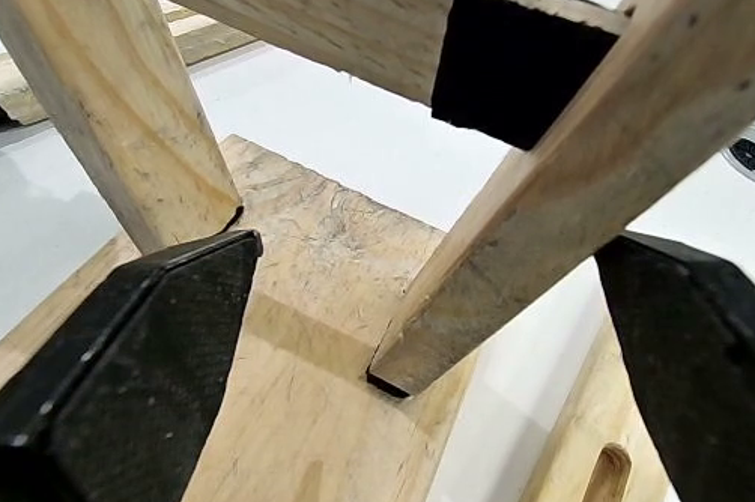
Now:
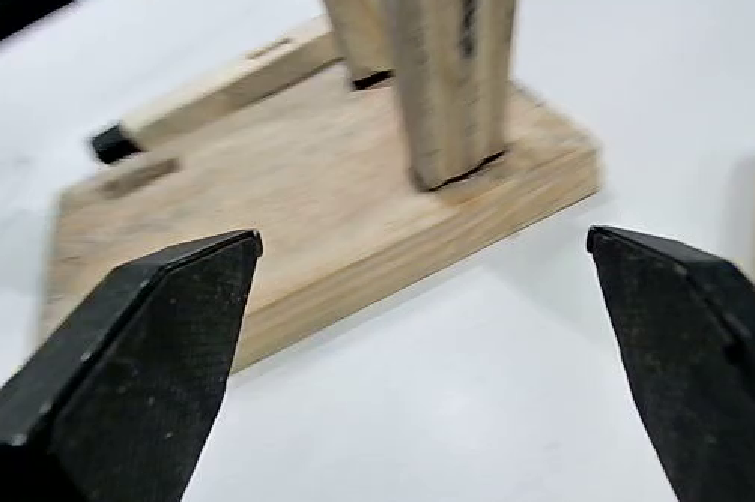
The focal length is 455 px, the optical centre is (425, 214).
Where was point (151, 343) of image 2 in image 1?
on the gripper
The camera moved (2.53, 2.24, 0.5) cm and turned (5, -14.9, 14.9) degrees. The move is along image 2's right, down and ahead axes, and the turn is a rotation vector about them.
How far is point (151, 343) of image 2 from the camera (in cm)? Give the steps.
Same point in image 1: it moves with the camera, so can't triangulate
Estimated depth ≈ 6.3 cm
